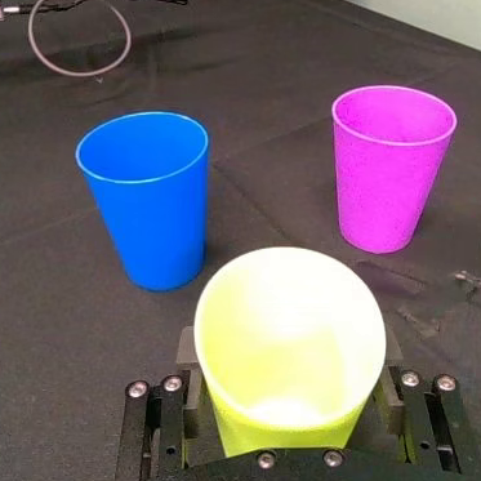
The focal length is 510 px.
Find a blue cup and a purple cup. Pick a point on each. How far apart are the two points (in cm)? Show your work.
Blue cup: at (143, 163), depth ≈ 28.2 cm
Purple cup: at (393, 130), depth ≈ 30.1 cm
Offset in the image plane ≈ 14.5 cm
Depth offset = 30.1 - 28.2 = 1.9 cm
Straight-line distance = sqrt(offset in the image plane^2 + depth offset^2) = sqrt(14.5^2 + 1.9^2) = 14.6 cm
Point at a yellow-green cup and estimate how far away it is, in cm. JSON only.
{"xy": [290, 337], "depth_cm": 18.0}
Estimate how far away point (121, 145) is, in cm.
27.1
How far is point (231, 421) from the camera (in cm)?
14.8
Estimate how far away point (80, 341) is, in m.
0.25
